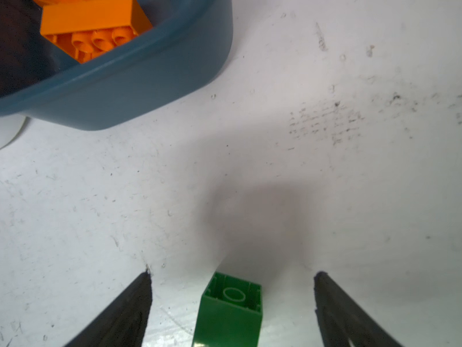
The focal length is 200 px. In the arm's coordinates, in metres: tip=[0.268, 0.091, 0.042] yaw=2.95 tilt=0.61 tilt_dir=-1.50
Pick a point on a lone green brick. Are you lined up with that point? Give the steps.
Lone green brick: pixel (229, 312)
Where the gripper would land, going straight down: (241, 259)
Error right in the image ≈ -0.002 m
Error up in the image ≈ -0.015 m
Image right, in the arm's axes = (cos(yaw), sin(yaw)) = (cos(2.95), sin(2.95)) = (-0.982, 0.190)
Image up, in the arm's axes = (-sin(yaw), cos(yaw)) = (-0.190, -0.982)
Move = error right × image right + error up × image up = -0.002 × (-0.982, 0.190) + (-0.015) × (-0.190, -0.982) = (0.005, 0.014) m
New position = tip + move = (0.268, 0.091) + (0.005, 0.014) = (0.273, 0.105) m
Length of the move = √(0.005² + 0.014²) = 0.015 m
Lined up (within 0.02 m)? 0.015 < 0.02, so yes
